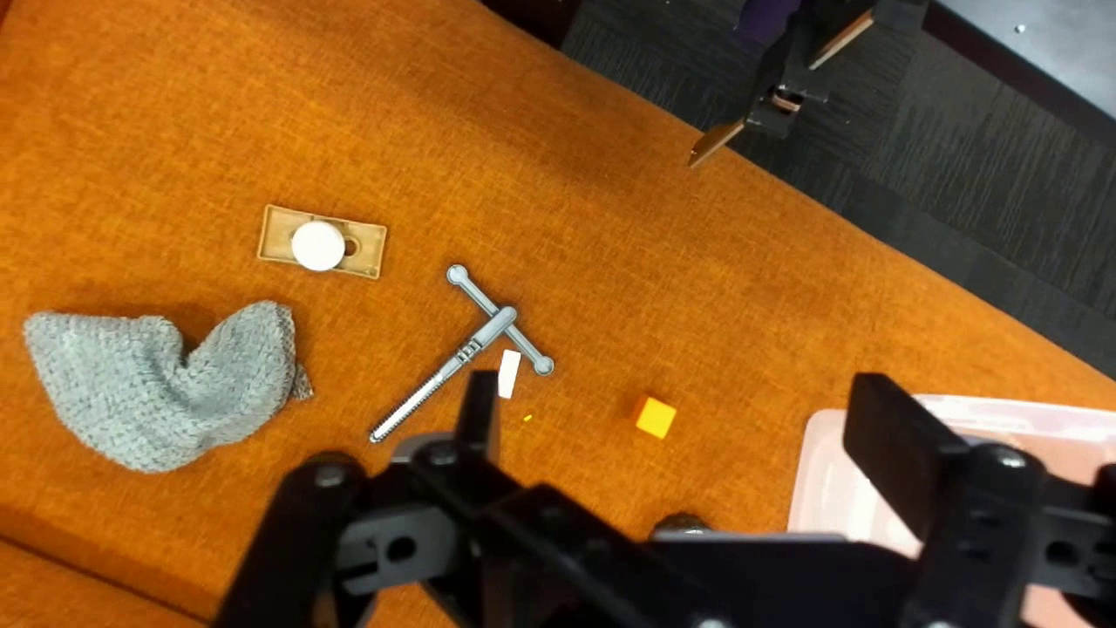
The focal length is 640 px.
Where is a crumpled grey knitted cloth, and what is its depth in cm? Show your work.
Position in the image: (148, 393)
Endpoints: (164, 318), (172, 470)
Size in pixels = sqrt((172 - 164)^2 + (470 - 318)^2) = 152 px
Actual size: about 10.8 cm
Distance = focal length * actual size / size in pixels = 640 * 10.8 / 152 = 45.5 cm
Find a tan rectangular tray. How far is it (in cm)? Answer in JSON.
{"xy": [370, 260], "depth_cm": 52.1}
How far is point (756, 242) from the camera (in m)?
0.55
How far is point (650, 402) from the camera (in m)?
0.50
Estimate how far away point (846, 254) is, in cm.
57.2
